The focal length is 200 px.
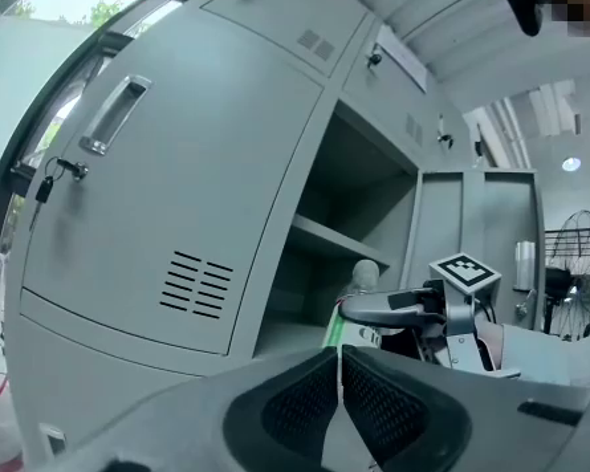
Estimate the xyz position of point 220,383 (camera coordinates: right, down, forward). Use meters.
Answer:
(-0.032, 0.058, 0.068)

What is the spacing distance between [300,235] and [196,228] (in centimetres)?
19.9

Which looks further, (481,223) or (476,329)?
(481,223)

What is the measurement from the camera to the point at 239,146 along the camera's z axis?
0.238m

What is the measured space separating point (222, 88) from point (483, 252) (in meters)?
0.481

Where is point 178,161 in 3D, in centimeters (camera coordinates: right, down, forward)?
(-13.2, -8.4, 21.0)

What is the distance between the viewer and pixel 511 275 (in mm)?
214

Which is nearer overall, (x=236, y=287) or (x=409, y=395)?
(x=409, y=395)

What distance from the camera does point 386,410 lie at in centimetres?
5.9

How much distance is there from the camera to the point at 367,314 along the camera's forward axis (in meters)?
0.180

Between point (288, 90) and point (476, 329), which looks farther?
point (288, 90)

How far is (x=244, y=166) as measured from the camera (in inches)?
9.43

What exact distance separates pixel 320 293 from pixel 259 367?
0.548 metres

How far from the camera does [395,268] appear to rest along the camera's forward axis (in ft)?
1.290

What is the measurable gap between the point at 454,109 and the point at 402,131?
466 millimetres

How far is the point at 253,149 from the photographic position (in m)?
0.245

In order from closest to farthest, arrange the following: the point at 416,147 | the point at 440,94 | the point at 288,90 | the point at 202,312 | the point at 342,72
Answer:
the point at 202,312, the point at 288,90, the point at 342,72, the point at 416,147, the point at 440,94

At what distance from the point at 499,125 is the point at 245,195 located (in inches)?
207.05

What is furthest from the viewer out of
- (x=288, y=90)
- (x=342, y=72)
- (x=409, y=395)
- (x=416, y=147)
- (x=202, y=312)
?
(x=416, y=147)

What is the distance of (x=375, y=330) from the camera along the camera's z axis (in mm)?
183

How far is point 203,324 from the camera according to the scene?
8.16 inches

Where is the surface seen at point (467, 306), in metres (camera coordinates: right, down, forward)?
(0.156, 0.065, 0.135)

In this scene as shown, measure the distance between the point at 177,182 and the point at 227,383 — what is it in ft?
0.685
